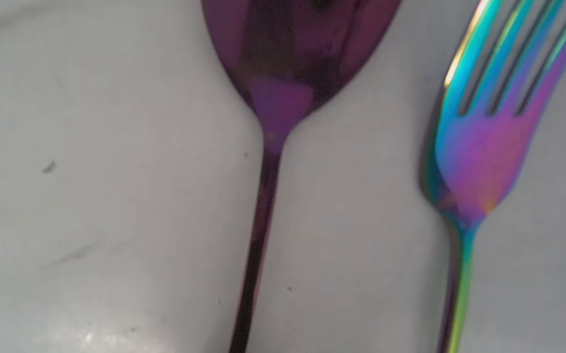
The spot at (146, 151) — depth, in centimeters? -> roughly 7.6cm
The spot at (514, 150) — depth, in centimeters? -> roughly 8.2cm
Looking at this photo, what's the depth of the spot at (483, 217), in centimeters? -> roughly 8.4cm
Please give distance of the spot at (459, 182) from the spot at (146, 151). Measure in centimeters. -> roughly 7.2cm
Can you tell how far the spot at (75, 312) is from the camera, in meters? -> roughly 0.081m
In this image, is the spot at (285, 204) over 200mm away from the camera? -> no
